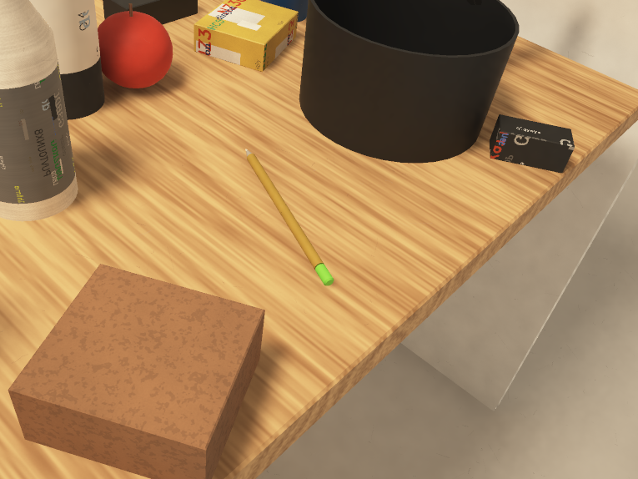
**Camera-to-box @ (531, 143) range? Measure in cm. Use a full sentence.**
Relative to the camera, the box @ (531, 143) sits at a depth of 53.1 centimeters.

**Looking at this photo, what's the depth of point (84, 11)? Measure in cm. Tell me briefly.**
The camera sees point (84, 11) at a depth of 46.6 centimeters.

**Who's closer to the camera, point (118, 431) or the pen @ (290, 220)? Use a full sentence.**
Checking point (118, 431) against the pen @ (290, 220), the one with less depth is point (118, 431).

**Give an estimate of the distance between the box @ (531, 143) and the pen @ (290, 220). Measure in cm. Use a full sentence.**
Going straight from the box @ (531, 143) to the pen @ (290, 220) covers 22.0 centimeters.

